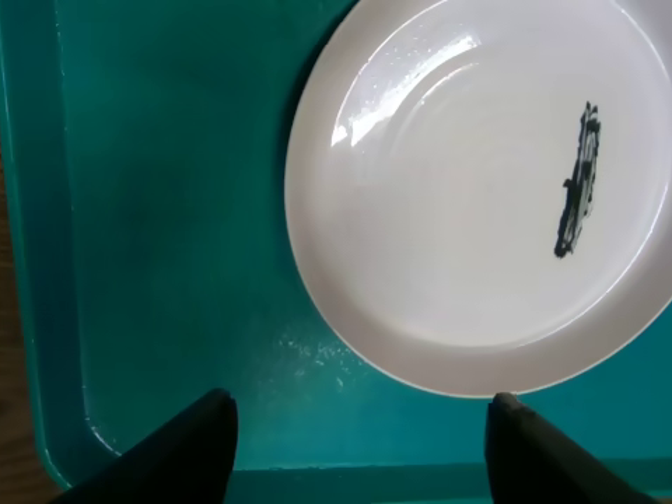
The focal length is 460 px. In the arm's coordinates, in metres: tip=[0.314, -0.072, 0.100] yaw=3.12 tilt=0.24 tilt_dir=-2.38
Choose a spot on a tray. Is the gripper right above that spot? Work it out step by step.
Tray: pixel (150, 210)
Going straight down, the gripper lands at: (320, 271)
Error right in the picture ~ -0.065 m
Error up in the picture ~ 0.024 m
Picture right, in the arm's axes = (cos(yaw), sin(yaw)) = (cos(3.12), sin(3.12)) = (-1.000, 0.022)
Picture up, in the arm's axes = (-sin(yaw), cos(yaw)) = (-0.022, -1.000)
Move = error right * picture right + error up * picture up = -0.065 * (-1.000, 0.022) + 0.024 * (-0.022, -1.000) = (0.064, -0.025) m
Target = tip + move = (0.314, -0.072) + (0.064, -0.025) = (0.378, -0.097) m
Distance to move = sqrt(0.064**2 + (-0.025)**2) = 0.069 m
Lined up (within 0.02 m)? 0.069 >= 0.02, so no
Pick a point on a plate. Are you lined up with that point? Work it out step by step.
Plate: pixel (473, 210)
Going straight down, the gripper lands at: (320, 271)
Error right in the picture ~ 0.067 m
Error up in the picture ~ 0.022 m
Picture right, in the arm's axes = (cos(yaw), sin(yaw)) = (cos(3.12), sin(3.12)) = (-1.000, 0.022)
Picture up, in the arm's axes = (-sin(yaw), cos(yaw)) = (-0.022, -1.000)
Move = error right * picture right + error up * picture up = 0.067 * (-1.000, 0.022) + 0.022 * (-0.022, -1.000) = (-0.067, -0.021) m
Target = tip + move = (0.314, -0.072) + (-0.067, -0.021) = (0.247, -0.093) m
Distance to move = sqrt((-0.067)**2 + (-0.021)**2) = 0.070 m
Lined up (within 0.02 m)? 0.070 >= 0.02, so no
